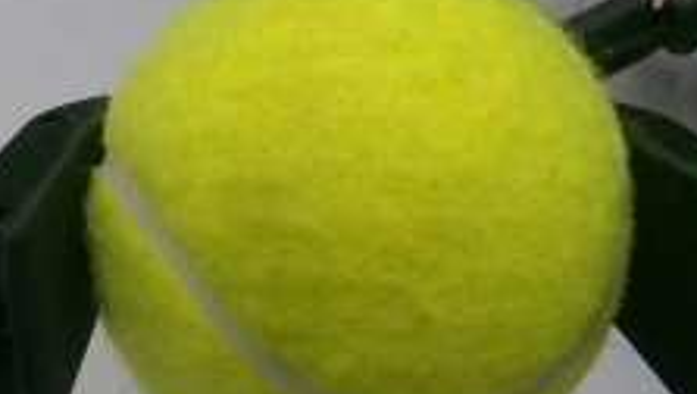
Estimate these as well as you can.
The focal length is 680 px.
Give the depth of the spot at pixel column 114, row 311 relative to the camera. -> About 8.7 cm.
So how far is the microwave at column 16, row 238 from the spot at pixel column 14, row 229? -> I can't answer that: there isn't a microwave in the photo.
Please verify whether the lens is less than 5 cm from the spot at pixel column 395, row 358. -> No
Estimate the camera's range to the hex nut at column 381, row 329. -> I can't answer that: there isn't a hex nut in the photo.
